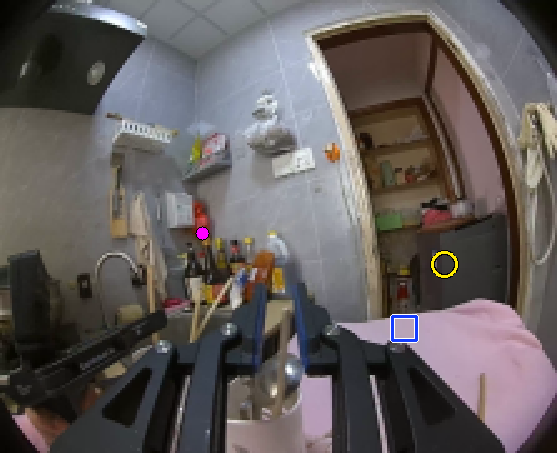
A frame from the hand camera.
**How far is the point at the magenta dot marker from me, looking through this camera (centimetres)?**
96.5 cm

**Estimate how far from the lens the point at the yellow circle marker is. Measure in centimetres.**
82.2 cm

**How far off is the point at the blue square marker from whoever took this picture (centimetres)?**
33.9 cm

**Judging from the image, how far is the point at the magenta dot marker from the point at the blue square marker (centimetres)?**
88.6 cm

